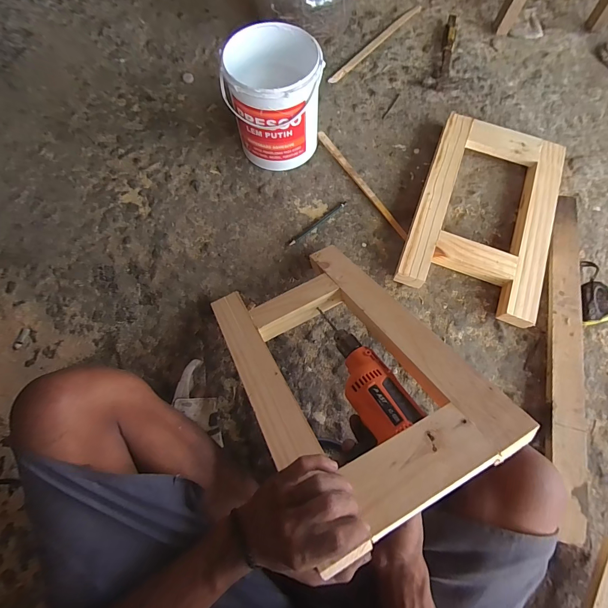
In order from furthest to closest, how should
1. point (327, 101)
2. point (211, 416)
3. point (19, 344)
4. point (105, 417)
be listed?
point (327, 101)
point (19, 344)
point (211, 416)
point (105, 417)

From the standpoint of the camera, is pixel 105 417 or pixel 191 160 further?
pixel 191 160

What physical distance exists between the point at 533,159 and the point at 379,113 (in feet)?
1.18

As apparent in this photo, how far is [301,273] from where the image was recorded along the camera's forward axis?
0.66 metres

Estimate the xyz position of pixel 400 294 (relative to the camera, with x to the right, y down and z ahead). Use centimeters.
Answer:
(18.9, -1.9, 64.2)

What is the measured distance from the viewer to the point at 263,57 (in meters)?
0.63

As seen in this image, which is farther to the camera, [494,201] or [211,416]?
[494,201]

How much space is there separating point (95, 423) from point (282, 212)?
1.674ft

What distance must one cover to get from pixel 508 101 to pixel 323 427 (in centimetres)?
89.6

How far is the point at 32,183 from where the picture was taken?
738 mm

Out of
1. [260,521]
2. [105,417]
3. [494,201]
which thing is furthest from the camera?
[494,201]

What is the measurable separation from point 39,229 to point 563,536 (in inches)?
43.26

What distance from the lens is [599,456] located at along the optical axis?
55.8cm

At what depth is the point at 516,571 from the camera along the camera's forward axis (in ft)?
1.12

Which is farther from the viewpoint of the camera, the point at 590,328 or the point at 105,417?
the point at 590,328

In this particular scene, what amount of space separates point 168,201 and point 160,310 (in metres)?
0.25

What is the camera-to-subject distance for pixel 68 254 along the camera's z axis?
2.157 ft

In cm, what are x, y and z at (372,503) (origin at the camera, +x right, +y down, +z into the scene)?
(6.6, 19.3, 31.7)

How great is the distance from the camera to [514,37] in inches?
34.87

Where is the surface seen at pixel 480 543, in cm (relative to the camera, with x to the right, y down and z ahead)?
(18.8, 25.6, 35.0)

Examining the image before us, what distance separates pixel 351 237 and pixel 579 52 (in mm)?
869

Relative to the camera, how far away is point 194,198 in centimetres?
70.9

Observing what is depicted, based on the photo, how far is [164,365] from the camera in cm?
59.0
